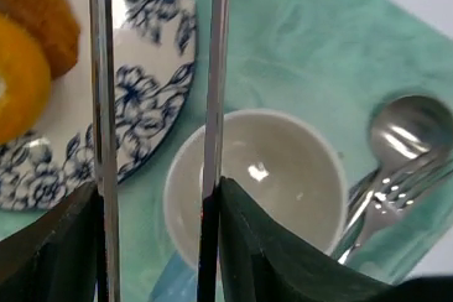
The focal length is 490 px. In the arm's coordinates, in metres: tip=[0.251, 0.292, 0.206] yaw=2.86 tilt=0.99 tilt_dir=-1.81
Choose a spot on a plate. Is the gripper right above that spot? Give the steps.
Plate: pixel (150, 61)
Spot straight below the gripper: (176, 187)
Offset right in the image ~ -0.022 m
Offset up in the image ~ 0.080 m
Image right, in the arm's axes = (cos(yaw), sin(yaw)) = (cos(2.86), sin(2.86)) = (-0.961, 0.278)
Image up, in the arm's axes = (-sin(yaw), cos(yaw)) = (-0.278, -0.961)
Move = offset right * image right + offset up * image up = -0.022 * (-0.961, 0.278) + 0.080 * (-0.278, -0.961) = (-0.001, -0.083) m
Target = tip + move = (0.251, 0.292) + (-0.001, -0.083) = (0.250, 0.209) m
Distance to move = sqrt((-0.001)**2 + (-0.083)**2) = 0.083 m
Lined up (within 0.02 m)? 0.083 >= 0.02, so no
